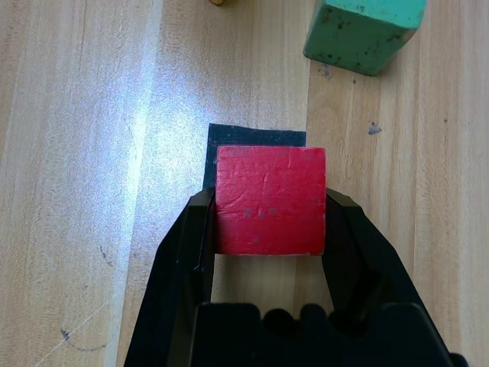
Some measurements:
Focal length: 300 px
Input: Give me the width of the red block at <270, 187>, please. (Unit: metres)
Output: 0.041
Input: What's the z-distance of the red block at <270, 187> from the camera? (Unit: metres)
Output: 0.116
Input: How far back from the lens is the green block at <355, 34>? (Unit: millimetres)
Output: 138
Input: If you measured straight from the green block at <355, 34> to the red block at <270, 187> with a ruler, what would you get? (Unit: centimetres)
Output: 8.4
